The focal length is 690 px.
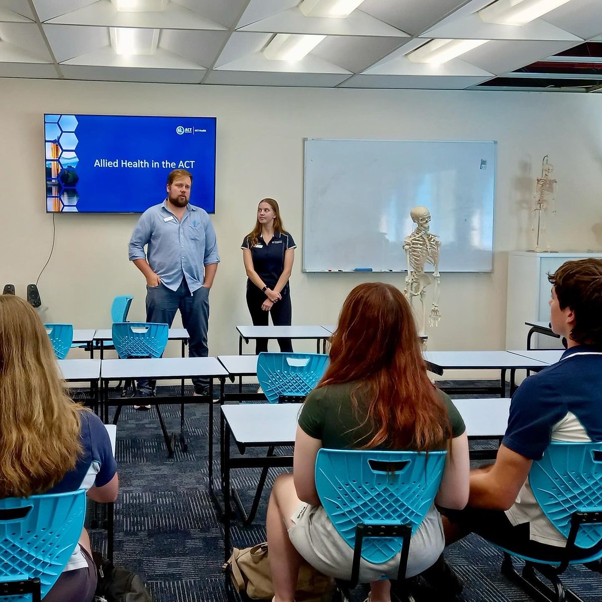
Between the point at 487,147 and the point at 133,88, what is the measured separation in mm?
3266

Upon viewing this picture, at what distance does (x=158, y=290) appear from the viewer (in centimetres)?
522

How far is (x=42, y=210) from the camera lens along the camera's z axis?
594cm

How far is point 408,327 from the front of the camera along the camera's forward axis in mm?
1799

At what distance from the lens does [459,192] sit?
6504 millimetres

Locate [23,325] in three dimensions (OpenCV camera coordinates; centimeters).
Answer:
(-63, 6, 158)

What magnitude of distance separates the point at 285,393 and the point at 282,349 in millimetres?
2328

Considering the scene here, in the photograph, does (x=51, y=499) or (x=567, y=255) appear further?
(x=567, y=255)

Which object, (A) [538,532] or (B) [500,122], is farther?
(B) [500,122]

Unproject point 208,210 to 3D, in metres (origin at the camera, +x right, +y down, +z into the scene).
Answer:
(-0.82, -0.80, 6.16)

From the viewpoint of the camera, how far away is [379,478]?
5.70 feet

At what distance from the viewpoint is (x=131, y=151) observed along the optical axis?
5.95 metres

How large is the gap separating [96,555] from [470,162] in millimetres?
5409

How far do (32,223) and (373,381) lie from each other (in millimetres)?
4925

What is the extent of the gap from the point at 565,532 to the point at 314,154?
4814mm

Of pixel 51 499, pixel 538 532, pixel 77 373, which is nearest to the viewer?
pixel 51 499

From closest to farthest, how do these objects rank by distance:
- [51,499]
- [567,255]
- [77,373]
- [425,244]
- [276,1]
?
[51,499] → [77,373] → [276,1] → [425,244] → [567,255]

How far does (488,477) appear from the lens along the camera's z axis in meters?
1.92

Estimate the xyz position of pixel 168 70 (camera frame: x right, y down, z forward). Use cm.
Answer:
(-105, -183, 549)

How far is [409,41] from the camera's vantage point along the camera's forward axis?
4793 millimetres

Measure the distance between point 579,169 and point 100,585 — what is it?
616 centimetres

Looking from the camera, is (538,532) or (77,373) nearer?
(538,532)

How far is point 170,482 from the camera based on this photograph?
12.2 feet
